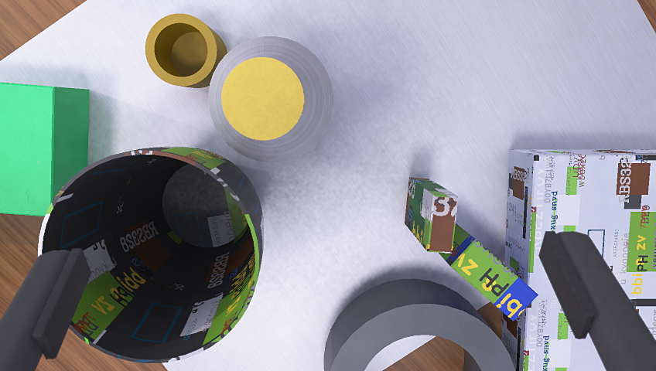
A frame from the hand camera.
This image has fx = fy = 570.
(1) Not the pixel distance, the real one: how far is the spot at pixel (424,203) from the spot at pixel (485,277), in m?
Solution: 0.053
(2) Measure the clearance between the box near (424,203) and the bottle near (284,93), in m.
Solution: 0.066
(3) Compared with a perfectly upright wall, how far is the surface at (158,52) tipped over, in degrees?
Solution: 1
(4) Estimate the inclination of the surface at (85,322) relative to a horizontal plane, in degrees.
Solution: 89
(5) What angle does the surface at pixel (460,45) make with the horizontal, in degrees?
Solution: 0
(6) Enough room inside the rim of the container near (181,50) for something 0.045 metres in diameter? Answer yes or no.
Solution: no
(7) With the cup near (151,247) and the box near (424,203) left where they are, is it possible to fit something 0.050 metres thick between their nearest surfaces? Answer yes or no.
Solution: yes
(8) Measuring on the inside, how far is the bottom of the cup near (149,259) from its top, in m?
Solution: 0.131
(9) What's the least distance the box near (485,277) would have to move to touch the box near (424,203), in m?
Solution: 0.009
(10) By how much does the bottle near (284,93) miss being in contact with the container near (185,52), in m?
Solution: 0.012
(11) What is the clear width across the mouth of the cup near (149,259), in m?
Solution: 0.086
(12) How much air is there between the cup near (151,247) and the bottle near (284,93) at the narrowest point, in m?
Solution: 0.009
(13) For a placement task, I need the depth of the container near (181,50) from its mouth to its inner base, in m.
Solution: 0.038
